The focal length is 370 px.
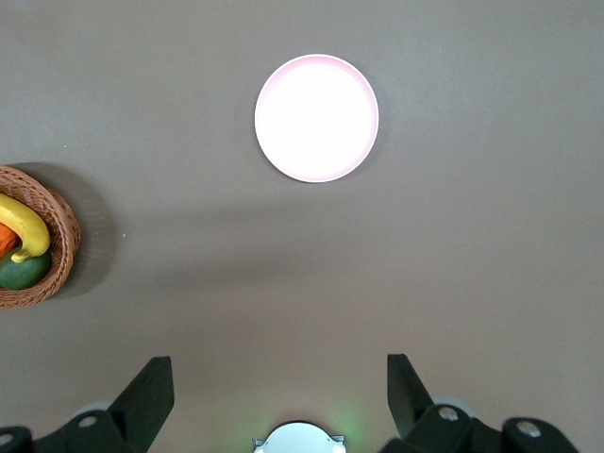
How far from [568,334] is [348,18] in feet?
2.239

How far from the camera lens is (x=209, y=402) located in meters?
0.727

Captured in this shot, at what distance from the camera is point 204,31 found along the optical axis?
571 mm

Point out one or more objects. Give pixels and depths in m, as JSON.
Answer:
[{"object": "pink plate", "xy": [317, 119], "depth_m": 0.590}]

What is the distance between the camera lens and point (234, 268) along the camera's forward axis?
2.166 ft

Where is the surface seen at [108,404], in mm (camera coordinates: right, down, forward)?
(-398, 358, 734)

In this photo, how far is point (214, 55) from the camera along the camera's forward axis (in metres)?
0.578

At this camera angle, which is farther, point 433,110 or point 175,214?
point 175,214

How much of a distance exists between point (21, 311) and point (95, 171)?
322 mm

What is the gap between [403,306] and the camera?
26.33 inches

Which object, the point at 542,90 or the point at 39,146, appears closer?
the point at 542,90

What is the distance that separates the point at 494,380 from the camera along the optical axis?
0.700 meters

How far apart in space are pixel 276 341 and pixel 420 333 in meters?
0.270

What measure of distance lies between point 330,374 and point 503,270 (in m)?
0.373

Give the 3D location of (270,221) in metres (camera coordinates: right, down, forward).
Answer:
(-0.059, -0.012, 0.638)

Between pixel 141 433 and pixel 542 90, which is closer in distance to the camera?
pixel 141 433

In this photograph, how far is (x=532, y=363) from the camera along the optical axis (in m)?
0.689

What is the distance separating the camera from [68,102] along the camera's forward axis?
1.971 ft
